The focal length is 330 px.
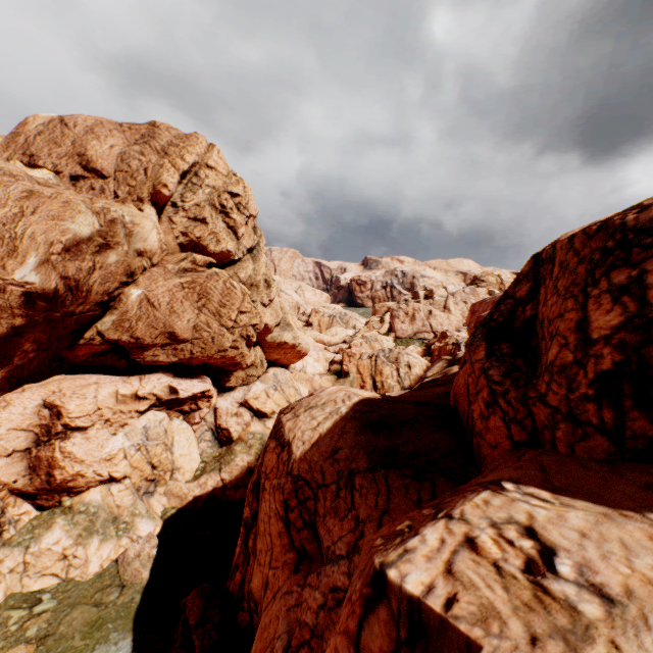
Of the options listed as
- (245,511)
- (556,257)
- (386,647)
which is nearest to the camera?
(386,647)

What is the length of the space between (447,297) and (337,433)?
5191 cm

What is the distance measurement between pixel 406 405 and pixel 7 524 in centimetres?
2655

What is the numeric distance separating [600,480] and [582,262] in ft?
16.3

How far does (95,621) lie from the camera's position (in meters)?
18.0

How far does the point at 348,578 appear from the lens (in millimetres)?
9297

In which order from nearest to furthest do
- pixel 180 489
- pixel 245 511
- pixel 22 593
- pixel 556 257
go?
pixel 556 257
pixel 245 511
pixel 22 593
pixel 180 489

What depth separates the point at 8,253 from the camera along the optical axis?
1750cm

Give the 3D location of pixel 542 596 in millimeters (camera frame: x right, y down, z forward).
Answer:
(2651, 3316, 4012)

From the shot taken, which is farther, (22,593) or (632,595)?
(22,593)

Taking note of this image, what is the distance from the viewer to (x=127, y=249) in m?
24.8

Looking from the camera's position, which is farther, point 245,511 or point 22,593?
point 22,593

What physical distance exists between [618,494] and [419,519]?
3414mm

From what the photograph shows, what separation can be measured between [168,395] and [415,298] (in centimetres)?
4693

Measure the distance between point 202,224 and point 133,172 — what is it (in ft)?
22.5

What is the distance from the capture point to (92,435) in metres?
23.8

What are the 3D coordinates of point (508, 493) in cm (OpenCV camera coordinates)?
(345, 316, 619)

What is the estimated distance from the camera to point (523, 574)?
434 centimetres

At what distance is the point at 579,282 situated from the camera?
7926mm

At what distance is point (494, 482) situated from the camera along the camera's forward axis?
689 centimetres

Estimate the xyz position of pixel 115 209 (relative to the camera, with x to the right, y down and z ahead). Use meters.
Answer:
(-15.21, -8.43, 23.56)

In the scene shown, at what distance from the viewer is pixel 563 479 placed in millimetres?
6258
